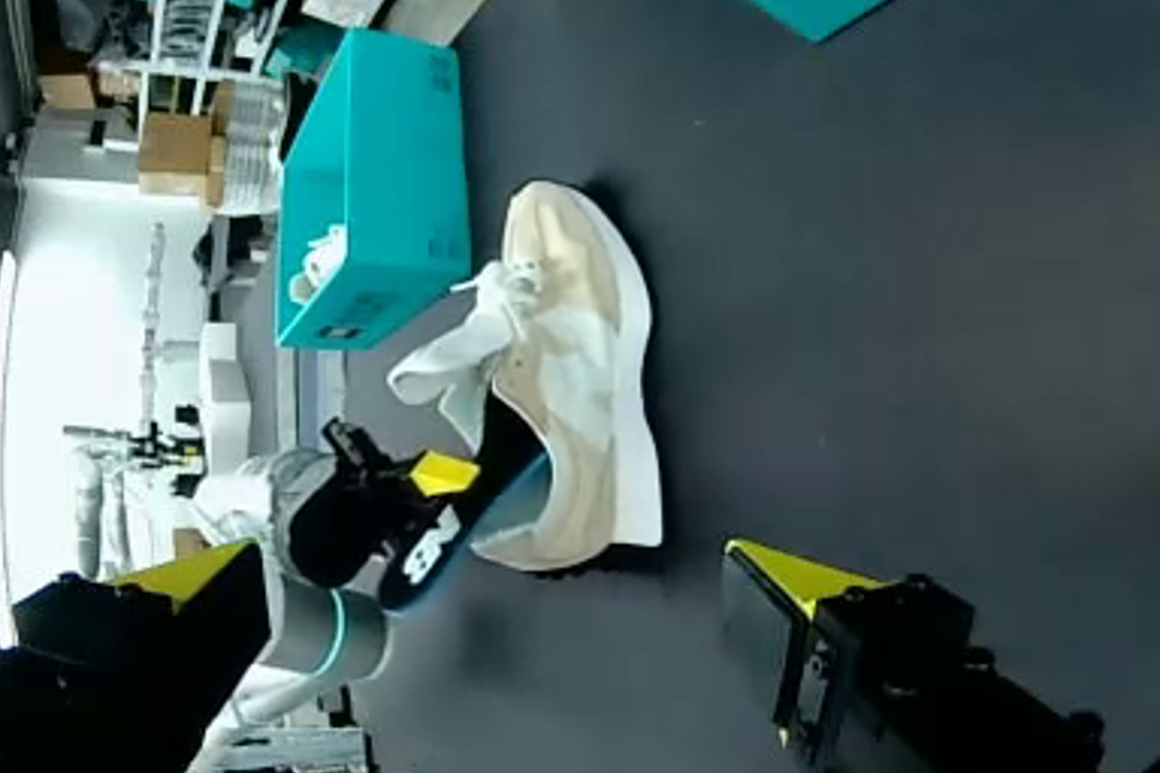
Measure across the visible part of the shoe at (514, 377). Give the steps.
Real size ≈ 16.4 cm
Edges: (391, 383), (641, 371)
Size in pixels = √((641 − 391)² + (383 − 371)²) = 250 px
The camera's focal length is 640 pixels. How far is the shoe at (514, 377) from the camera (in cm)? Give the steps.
Depth = focal length × real size / size in pixels = 640 × 16.4 / 250 = 42.0 cm
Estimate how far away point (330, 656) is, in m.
0.53
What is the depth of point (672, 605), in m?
0.39
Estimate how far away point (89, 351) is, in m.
4.19
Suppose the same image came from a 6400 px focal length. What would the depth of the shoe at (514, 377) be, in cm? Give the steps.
Depth = focal length × real size / size in pixels = 6400 × 16.4 / 250 = 419.8 cm
